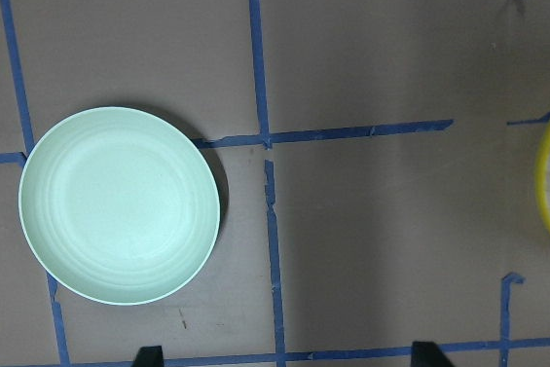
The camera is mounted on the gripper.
The true width of the pale green plate is 198mm.
